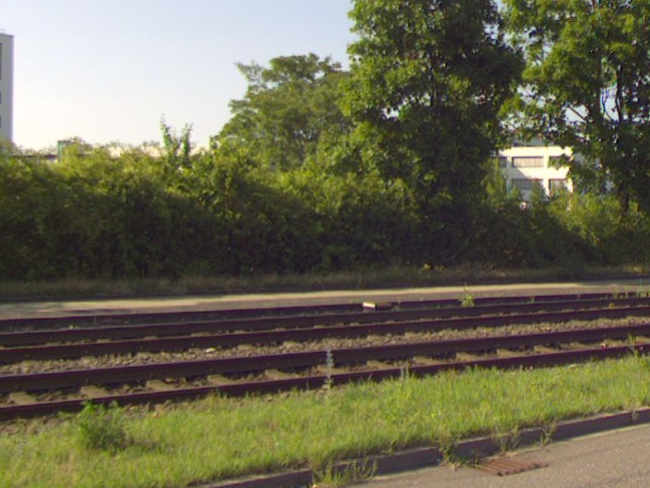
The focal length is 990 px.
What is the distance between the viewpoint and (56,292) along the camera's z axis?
67.1 ft

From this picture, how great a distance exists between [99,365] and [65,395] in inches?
62.8

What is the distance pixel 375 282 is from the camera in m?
24.1

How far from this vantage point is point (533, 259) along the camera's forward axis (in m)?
28.1

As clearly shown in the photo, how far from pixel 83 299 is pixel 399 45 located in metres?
11.0

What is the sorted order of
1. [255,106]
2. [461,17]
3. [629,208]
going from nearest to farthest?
1. [461,17]
2. [629,208]
3. [255,106]

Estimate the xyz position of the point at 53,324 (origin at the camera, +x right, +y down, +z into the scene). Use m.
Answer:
(-3.83, 1.09, 14.67)

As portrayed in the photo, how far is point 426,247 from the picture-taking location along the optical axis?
26.5 m

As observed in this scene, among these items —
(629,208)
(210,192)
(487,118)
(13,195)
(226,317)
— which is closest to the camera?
(226,317)

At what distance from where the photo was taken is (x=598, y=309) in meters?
16.6

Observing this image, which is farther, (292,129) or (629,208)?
(292,129)

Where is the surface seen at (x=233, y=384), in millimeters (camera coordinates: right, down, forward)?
(-818, 1242, 9336)

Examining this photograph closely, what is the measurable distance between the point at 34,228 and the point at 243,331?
26.7ft

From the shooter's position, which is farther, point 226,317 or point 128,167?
point 128,167

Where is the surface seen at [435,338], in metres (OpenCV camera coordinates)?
(1.53, 1.24, 13.62)

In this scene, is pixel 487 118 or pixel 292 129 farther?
pixel 292 129

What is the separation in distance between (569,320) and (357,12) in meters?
12.6

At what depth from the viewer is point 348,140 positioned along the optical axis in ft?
91.4

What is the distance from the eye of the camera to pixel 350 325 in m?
15.7

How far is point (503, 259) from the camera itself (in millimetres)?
28086

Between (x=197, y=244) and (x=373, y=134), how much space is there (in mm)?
6222

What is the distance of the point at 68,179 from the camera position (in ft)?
71.7

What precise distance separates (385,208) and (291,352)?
14673mm
